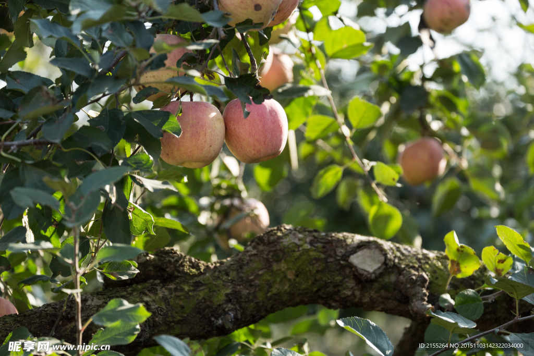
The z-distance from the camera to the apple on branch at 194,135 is 765 millimetres.
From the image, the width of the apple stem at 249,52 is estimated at 5 millimetres.
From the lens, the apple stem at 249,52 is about 767 millimetres away.
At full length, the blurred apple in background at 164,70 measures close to 79 millimetres.
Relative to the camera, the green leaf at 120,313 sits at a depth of 630 millimetres.
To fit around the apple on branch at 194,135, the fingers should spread 78 millimetres.
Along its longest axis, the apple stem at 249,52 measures 51 millimetres.
